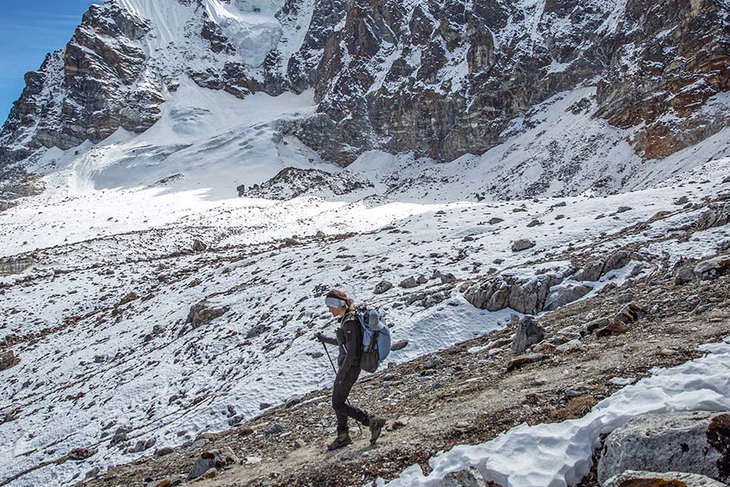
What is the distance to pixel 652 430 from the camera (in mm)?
3551

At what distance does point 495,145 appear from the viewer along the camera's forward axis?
6709 centimetres

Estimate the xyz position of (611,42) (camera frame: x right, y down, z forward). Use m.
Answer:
(33.40, -27.39, 59.37)

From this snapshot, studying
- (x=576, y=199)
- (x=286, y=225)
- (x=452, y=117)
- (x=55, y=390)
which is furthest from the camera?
(x=452, y=117)

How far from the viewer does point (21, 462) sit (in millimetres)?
10374

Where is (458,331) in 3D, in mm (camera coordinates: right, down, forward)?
(2164, 2008, 10528)

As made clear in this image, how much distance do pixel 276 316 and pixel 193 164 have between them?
7055cm

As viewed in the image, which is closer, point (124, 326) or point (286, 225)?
point (124, 326)

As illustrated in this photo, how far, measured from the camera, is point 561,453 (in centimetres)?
400

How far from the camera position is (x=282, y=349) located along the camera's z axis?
1171 cm

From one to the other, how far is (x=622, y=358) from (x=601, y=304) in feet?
12.4

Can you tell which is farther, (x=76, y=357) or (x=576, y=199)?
(x=576, y=199)

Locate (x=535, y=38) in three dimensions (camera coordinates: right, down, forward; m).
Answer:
(27.42, -33.05, 70.11)

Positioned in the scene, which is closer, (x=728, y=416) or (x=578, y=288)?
(x=728, y=416)

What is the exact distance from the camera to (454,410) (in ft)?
19.7

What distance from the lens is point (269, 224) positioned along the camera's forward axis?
147 feet

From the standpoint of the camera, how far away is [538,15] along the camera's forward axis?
73368 mm

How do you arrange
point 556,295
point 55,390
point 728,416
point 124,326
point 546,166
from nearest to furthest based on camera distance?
point 728,416, point 556,295, point 55,390, point 124,326, point 546,166

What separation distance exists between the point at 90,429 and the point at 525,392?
10.4 m

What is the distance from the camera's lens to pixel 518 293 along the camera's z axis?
11.1 metres

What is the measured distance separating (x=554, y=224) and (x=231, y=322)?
40.8 ft

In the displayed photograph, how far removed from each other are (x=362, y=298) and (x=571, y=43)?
69.3 meters

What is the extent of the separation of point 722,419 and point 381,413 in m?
4.70
